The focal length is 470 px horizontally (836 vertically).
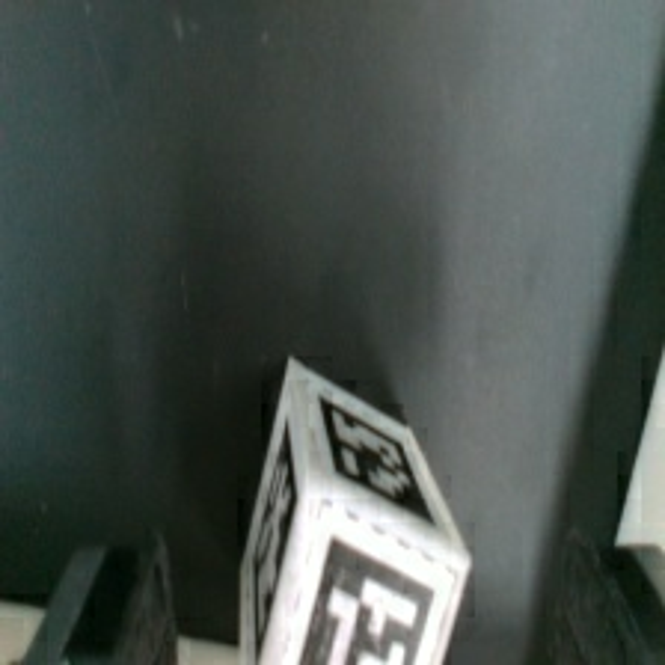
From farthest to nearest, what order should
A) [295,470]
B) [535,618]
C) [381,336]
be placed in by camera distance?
[535,618], [381,336], [295,470]

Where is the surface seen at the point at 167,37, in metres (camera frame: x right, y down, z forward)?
(-0.031, -0.030, 0.087)

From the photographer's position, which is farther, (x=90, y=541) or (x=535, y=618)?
(x=535, y=618)

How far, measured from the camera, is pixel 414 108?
0.098 meters

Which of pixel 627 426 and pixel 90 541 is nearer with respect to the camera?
pixel 90 541

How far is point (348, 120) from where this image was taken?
0.313 feet

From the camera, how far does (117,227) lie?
0.295 feet

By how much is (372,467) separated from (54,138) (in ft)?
0.220

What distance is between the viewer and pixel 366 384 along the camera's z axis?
105 mm

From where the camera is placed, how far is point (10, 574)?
0.096m

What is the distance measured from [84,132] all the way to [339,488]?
5.9 cm

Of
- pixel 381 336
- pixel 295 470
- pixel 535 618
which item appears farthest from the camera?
pixel 535 618

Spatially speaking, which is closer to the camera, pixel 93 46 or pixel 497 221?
pixel 93 46

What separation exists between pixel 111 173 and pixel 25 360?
0.087ft

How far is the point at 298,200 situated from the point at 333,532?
40 mm

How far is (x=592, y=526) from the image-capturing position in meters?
0.124

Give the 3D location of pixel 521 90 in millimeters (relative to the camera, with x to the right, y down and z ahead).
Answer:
(40, -29, 102)

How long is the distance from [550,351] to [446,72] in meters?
0.046

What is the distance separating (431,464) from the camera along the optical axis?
11.2cm

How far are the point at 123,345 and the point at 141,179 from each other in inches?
0.75

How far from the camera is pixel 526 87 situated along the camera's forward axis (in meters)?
0.102

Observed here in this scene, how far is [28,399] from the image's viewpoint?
0.300ft

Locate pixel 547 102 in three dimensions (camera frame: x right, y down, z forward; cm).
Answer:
(4.6, -2.8, 10.3)
